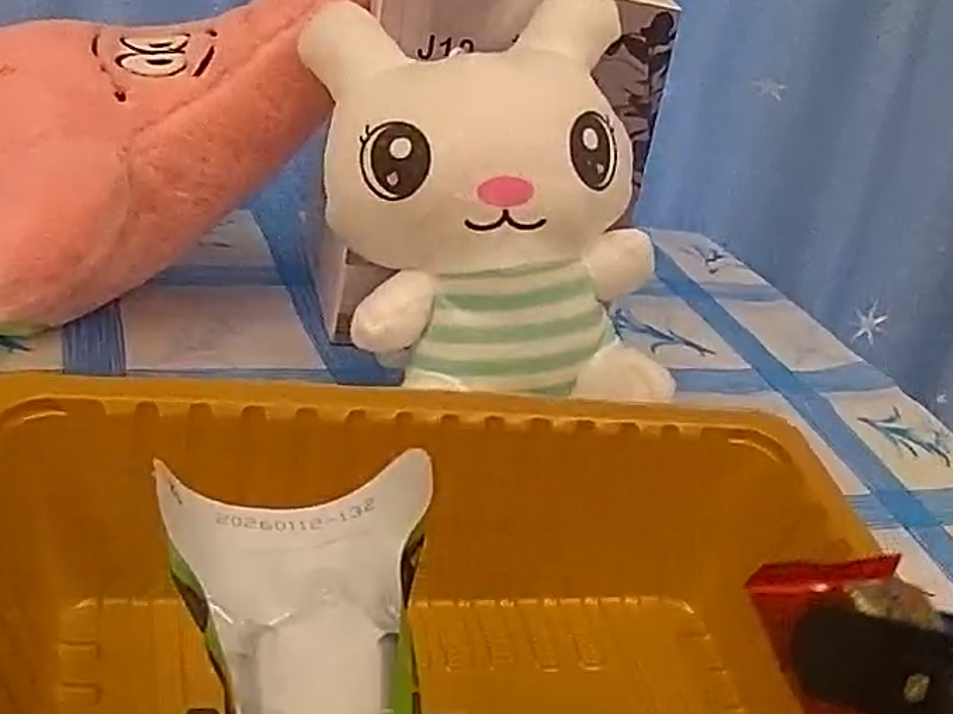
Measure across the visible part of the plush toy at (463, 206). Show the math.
Physical size ≈ 12.1 cm
Endpoints: (331, 226), (631, 181)
Size in pixels = √((631 - 331)² + (226 - 181)²) = 303 px
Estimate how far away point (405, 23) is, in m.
0.411
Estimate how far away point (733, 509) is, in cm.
34.8
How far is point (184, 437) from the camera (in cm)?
30.6
